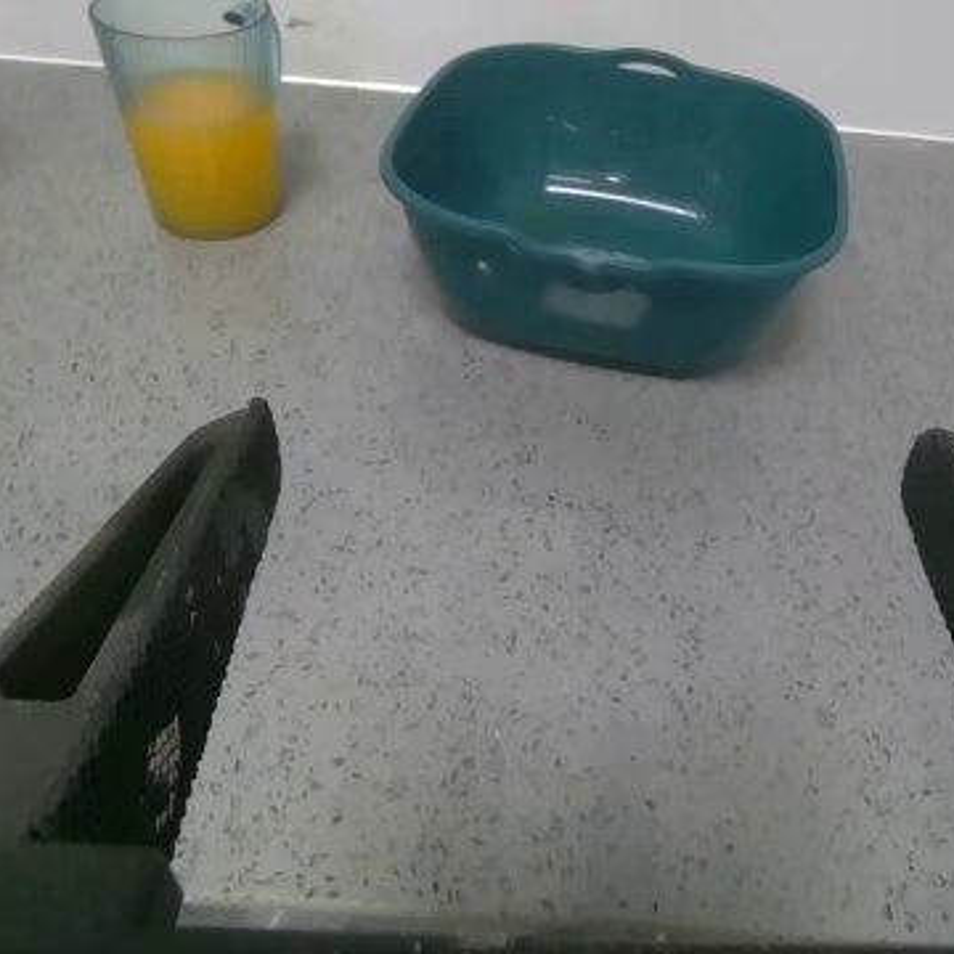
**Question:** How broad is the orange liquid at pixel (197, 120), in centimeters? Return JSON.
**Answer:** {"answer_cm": 7.6}

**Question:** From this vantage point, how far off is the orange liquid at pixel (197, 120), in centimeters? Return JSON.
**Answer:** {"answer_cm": 46.9}

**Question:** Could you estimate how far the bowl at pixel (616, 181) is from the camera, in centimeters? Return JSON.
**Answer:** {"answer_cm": 55.0}

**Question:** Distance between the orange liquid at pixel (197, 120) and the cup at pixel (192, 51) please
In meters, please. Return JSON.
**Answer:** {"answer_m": 0.036}

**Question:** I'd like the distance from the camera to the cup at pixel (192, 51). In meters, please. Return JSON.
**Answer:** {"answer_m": 0.444}

